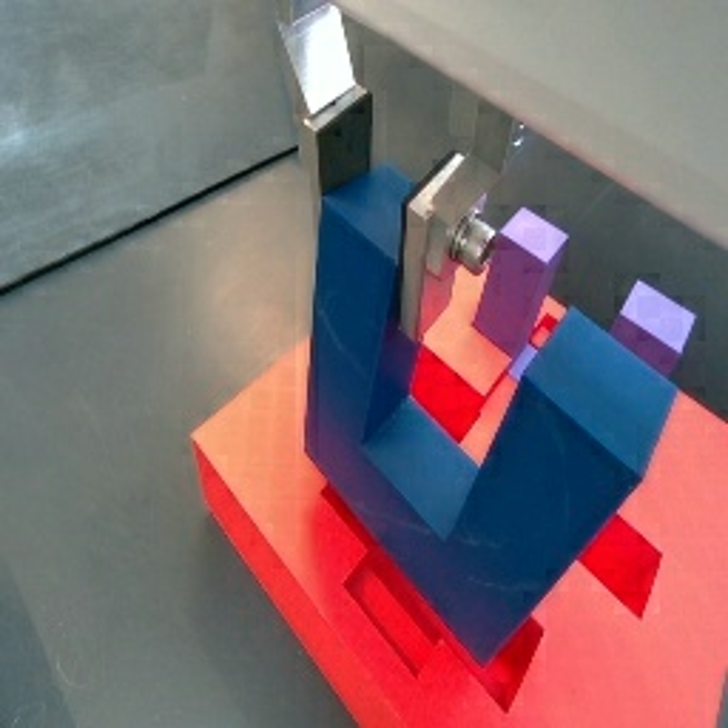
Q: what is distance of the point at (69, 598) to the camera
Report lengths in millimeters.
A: I'd say 226 millimeters.
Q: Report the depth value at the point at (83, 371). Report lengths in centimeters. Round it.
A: 30 centimeters, roughly.
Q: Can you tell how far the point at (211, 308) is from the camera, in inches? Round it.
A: Roughly 14 inches.
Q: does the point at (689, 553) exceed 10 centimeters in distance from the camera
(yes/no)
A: yes
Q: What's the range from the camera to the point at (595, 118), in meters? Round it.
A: Around 0.07 meters.
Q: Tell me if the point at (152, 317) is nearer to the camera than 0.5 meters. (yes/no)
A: yes
